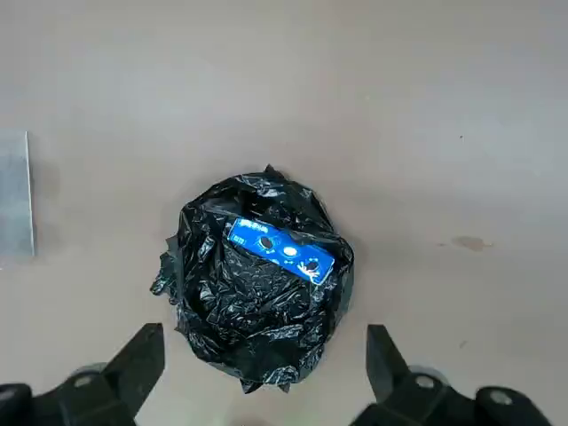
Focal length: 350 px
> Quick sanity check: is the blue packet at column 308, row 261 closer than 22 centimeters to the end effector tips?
no
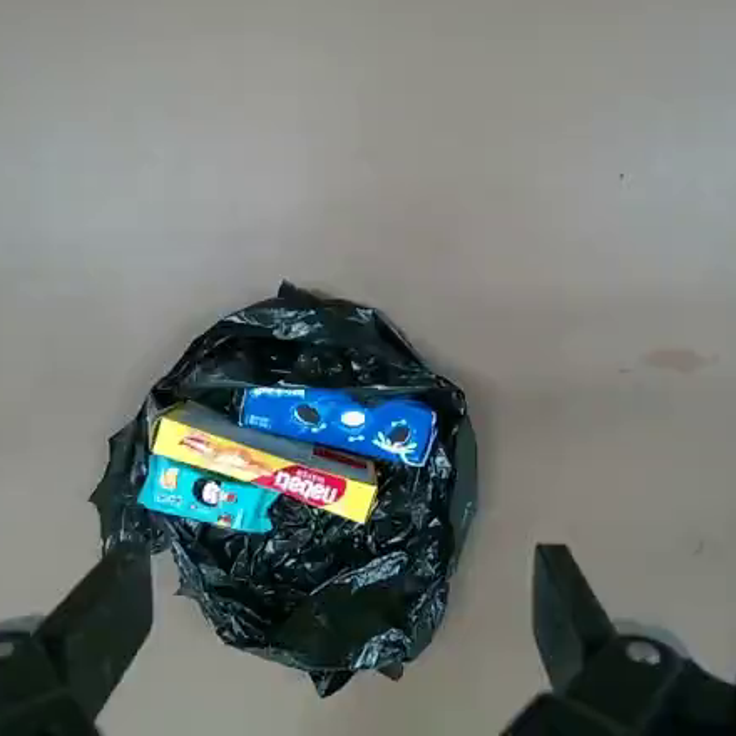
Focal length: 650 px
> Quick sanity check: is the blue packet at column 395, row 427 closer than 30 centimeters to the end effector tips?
no
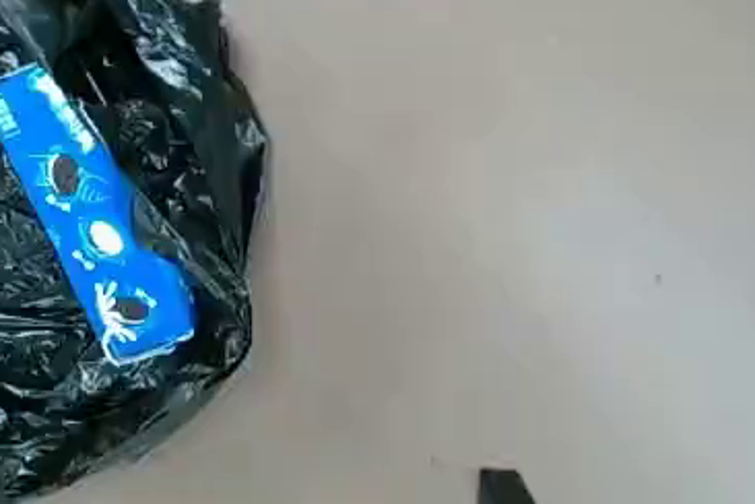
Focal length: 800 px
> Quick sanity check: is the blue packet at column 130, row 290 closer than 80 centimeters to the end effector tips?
yes
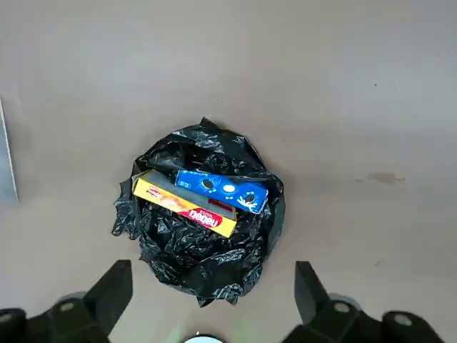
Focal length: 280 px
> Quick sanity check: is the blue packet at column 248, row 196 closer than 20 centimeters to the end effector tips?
no
